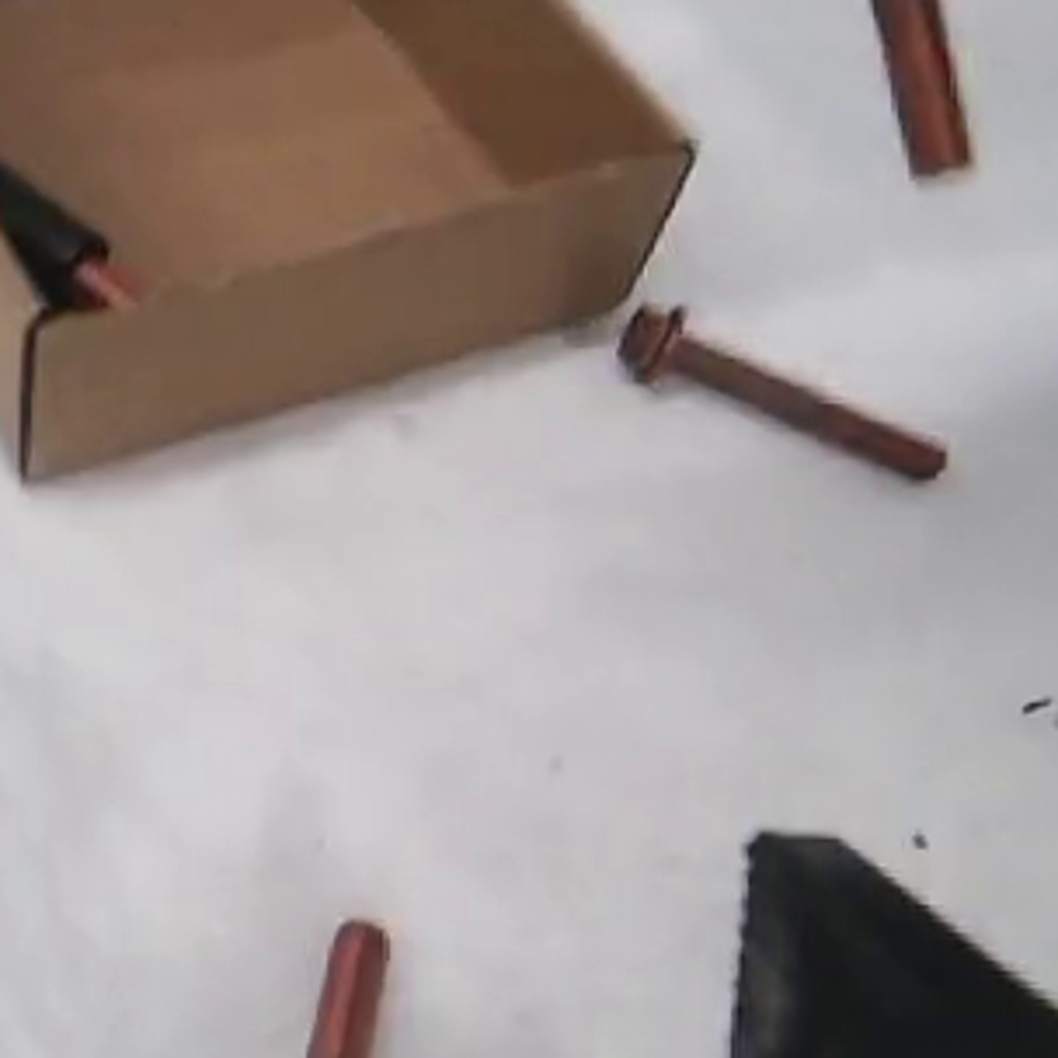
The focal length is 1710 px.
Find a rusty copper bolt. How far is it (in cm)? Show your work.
Position in the image: (659, 346)
Endpoints: (627, 334), (945, 449)
Span in pixels = √((945 − 627)² + (449 − 334)²) = 338 px
True span ≈ 7.3 cm
Depth = focal length × true span ÷ span in pixels = 1710 × 7.3 ÷ 338 = 36.9 cm
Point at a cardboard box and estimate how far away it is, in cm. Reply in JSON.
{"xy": [227, 12], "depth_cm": 42.6}
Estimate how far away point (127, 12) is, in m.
0.42
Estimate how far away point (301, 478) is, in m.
0.35
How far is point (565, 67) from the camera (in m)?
0.38
